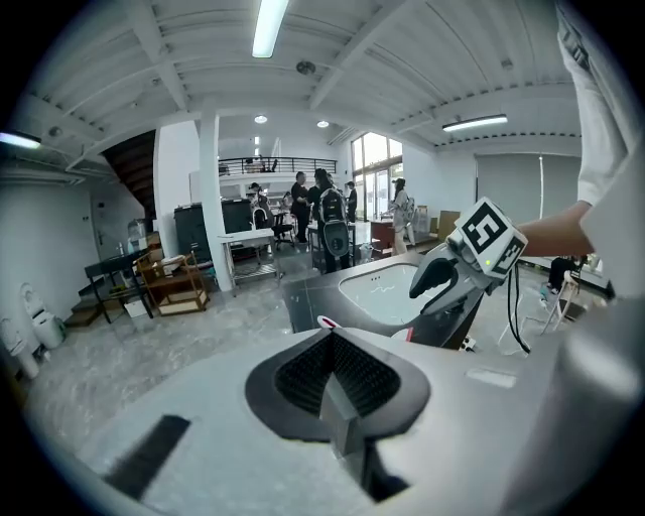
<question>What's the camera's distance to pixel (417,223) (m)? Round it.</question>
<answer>4.5 m</answer>
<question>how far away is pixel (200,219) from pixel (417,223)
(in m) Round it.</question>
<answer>5.6 m</answer>
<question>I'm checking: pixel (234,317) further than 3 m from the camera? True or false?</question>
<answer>False</answer>
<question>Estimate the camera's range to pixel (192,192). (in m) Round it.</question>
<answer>2.5 m</answer>
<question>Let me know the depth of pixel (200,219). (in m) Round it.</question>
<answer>1.9 m</answer>
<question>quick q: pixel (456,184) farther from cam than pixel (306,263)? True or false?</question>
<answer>True</answer>
